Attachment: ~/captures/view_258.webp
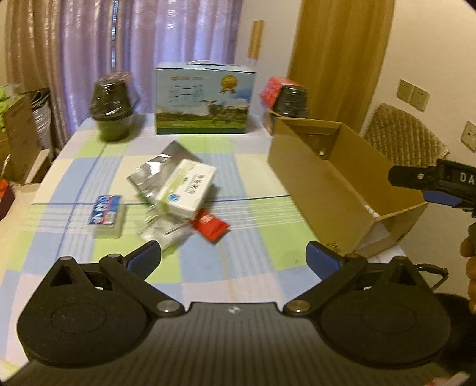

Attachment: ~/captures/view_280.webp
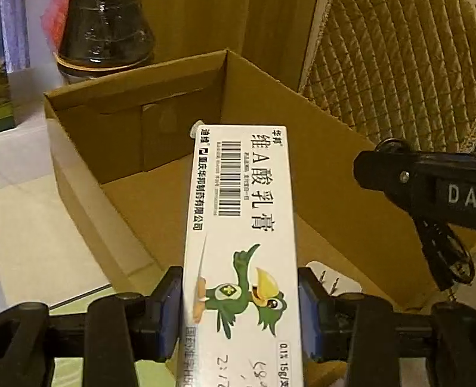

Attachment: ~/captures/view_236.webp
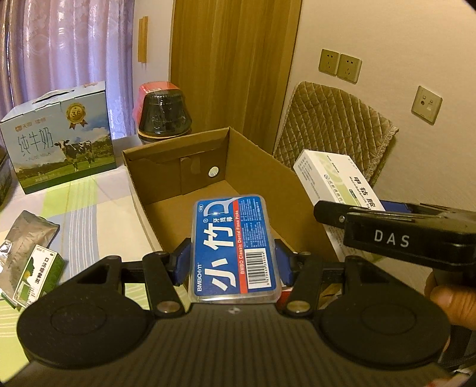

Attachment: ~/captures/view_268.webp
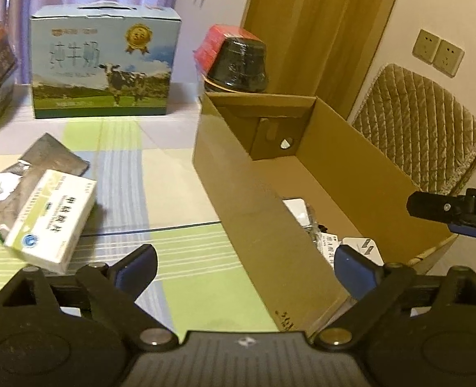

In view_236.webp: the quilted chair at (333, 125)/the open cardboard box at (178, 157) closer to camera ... The open cardboard box
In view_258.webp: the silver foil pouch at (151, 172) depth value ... 40.2 centimetres
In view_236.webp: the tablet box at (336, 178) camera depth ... 19.0 centimetres
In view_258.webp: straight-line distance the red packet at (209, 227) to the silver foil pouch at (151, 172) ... 15.5 centimetres
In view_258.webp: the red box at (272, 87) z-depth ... 64.3 centimetres
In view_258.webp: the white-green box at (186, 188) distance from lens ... 37.6 centimetres
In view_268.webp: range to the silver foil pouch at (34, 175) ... 32.7 centimetres
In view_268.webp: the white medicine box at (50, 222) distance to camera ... 28.6 centimetres
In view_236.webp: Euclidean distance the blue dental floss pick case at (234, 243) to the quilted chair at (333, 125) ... 67.4 centimetres
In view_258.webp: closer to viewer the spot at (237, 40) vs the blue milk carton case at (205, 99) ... The blue milk carton case at (205, 99)
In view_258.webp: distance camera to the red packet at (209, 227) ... 36.3 centimetres
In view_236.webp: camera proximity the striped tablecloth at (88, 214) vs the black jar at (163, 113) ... The striped tablecloth
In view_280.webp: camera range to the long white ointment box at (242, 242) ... 15.2 centimetres
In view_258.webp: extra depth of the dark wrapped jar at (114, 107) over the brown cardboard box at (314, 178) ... 10.2 centimetres
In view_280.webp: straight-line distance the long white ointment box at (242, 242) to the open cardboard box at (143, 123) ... 33.2 centimetres
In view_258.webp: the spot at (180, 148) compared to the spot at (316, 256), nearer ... The spot at (316, 256)
